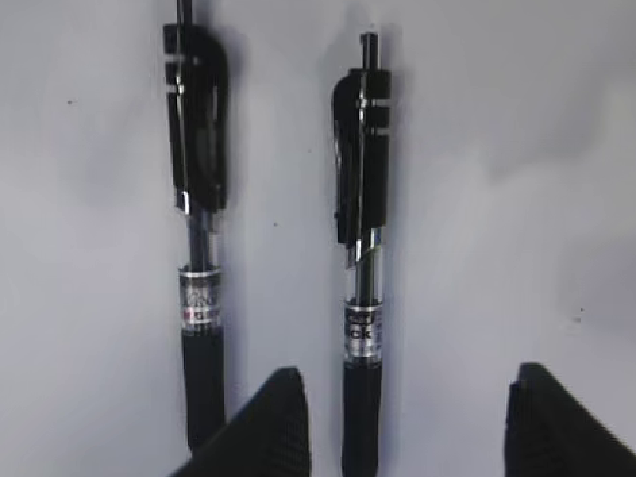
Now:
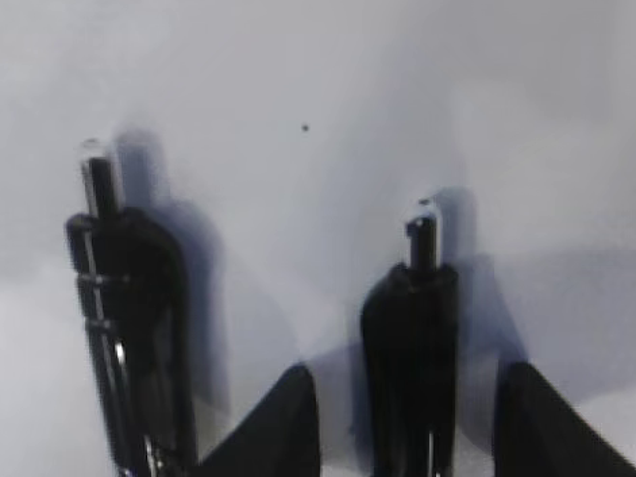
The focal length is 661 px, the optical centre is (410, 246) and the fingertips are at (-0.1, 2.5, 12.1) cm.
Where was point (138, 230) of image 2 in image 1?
[204, 31]
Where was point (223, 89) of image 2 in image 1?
out of view
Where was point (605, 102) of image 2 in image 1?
out of view
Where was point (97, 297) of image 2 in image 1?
[178, 70]
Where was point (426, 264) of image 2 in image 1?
[371, 62]
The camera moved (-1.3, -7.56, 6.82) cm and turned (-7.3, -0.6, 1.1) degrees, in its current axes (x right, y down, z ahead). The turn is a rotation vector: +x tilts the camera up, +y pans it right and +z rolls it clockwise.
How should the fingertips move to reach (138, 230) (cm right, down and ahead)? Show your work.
In image 1: (204, 31)
Lens distortion: small
Without the rotation = (204, 31) rotated by (7.3, 0.6, -1.1) degrees = (196, -62)
Disparity in y = -62 - 230 = -292 px
Pixels from centre = -62 - 246 = -308 px
Depth = (focal length · move down - pixels from centre · move ahead) / disparity = (661 · (-7.56) - (-308) · 6.82) / (-292) = (-4997.16 - (-2100.56)) / (-292) = -2896.6 / (-292) = 9.9 cm
Right of the camera = (x - centre x) · depth / focal length = (138 - 410) · 9.9 / 661 = -4.1 cm
Down from the camera = (y - centre y) · depth / focal length = (230 - 246) · 9.9 / 661 = -0.2 cm
From the fingertips = (right, down, depth) - fingertips = (-4.1, -0.2, 9.9) - (-0.1, 2.5, 12.1) = (-4.0, -2.7, -2.2) cm
Between the fingers? no
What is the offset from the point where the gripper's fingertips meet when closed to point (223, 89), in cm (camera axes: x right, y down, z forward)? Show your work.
In image 1: out of view, so can't triangulate
Estimated depth ≈ 10.1 cm
Right of the camera = (x - centre x) · depth / focal length = (223 - 410) · 10.1 / 661 = -2.9 cm
Down from the camera = (y - centre y) · depth / focal length = (89 - 246) · 10.1 / 661 = -2.4 cm
From the fingertips = (right, down, depth) - fingertips = (-2.9, -2.4, 10.1) - (-0.1, 2.5, 12.1) = (-2.8, -4.9, -2.0) cm
Between the fingers? no
